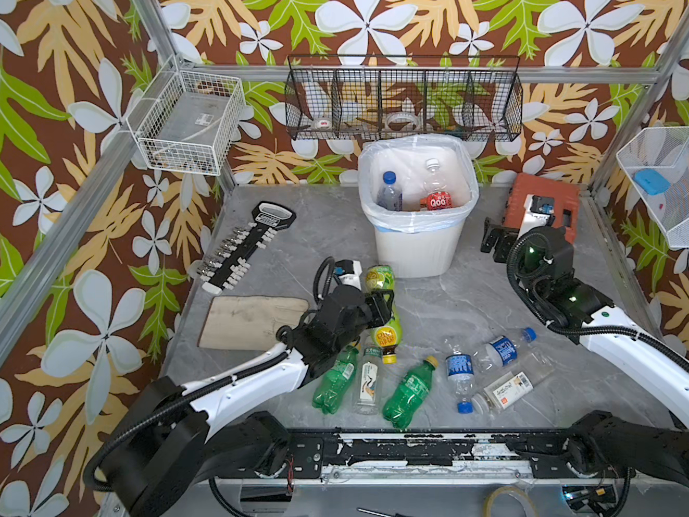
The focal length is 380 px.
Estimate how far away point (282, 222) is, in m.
1.126
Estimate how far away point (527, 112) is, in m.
1.042
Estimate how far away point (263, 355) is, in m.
0.566
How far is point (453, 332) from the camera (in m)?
0.923
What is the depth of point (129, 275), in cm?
79.7
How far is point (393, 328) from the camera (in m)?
0.795
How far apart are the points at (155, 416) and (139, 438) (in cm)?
5.8
